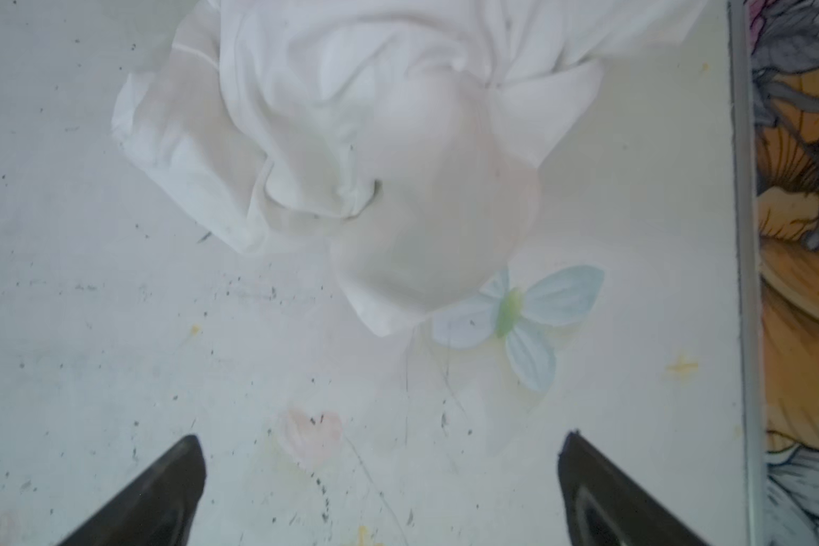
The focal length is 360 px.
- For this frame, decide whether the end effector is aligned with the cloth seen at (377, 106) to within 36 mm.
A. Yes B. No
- B.
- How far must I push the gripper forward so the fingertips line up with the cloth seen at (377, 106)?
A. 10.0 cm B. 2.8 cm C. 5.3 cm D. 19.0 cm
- A.
